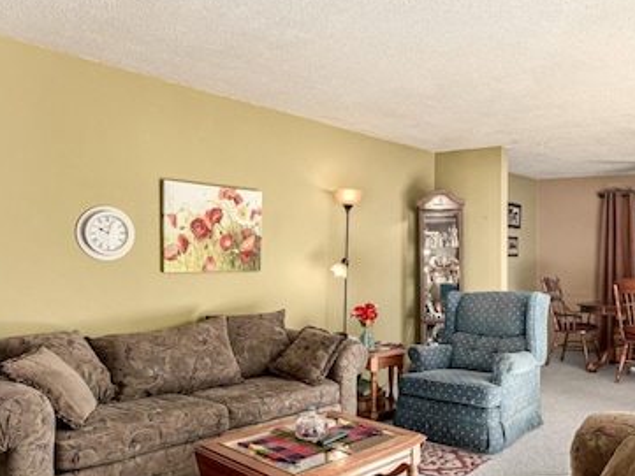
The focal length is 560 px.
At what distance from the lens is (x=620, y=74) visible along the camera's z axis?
3.34 metres

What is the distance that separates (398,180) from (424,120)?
3.40 feet

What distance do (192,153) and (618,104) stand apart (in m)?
3.09

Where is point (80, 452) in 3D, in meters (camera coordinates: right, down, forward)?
(-1.05, 0.97, 2.63)

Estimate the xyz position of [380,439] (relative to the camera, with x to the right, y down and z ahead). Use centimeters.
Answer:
(31, 96, 261)

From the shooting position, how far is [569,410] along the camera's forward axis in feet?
14.7

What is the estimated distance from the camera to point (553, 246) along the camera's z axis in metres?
7.77

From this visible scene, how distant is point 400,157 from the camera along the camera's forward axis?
18.5 feet

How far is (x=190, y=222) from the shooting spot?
13.3 feet

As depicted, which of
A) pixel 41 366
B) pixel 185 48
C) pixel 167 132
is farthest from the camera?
pixel 167 132

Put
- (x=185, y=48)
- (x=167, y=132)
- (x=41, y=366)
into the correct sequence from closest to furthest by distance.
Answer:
(x=41, y=366), (x=185, y=48), (x=167, y=132)

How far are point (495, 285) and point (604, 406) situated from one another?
4.90 feet

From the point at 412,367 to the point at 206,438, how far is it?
1666 millimetres

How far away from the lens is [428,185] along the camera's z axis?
234 inches

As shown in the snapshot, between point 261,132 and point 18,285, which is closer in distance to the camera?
point 18,285

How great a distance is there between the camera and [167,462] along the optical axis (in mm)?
2928

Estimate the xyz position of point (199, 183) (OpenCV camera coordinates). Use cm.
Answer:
(-80, -37, 411)

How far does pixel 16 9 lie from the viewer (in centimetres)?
297

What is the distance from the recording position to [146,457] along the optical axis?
2860 mm

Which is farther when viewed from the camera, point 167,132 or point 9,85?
point 167,132

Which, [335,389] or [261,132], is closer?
[335,389]

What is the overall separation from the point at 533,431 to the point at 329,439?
2080 millimetres

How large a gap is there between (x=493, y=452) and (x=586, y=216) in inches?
199
